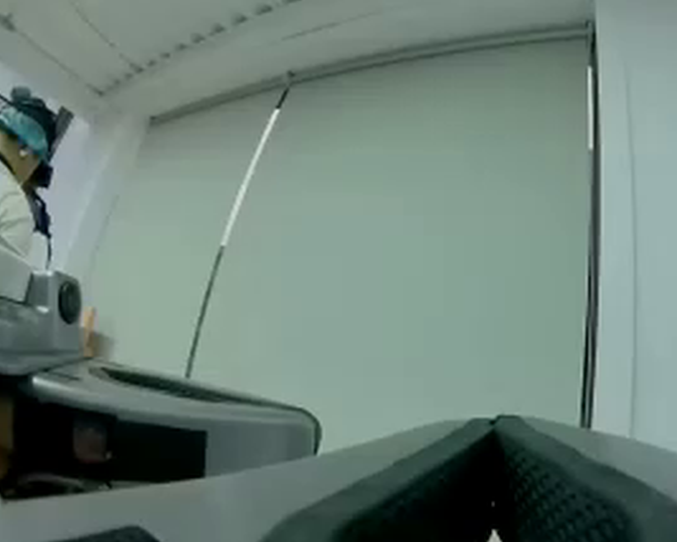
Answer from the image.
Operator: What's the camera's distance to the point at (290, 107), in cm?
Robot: about 227 centimeters
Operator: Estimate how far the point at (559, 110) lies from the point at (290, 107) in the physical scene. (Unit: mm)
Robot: about 1570 millimeters
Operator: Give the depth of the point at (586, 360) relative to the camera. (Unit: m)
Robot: about 0.96 meters
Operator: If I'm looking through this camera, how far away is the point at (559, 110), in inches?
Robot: about 49 inches
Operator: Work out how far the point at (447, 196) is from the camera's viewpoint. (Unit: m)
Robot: about 1.45 meters
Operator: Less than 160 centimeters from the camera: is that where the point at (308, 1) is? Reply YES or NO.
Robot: NO
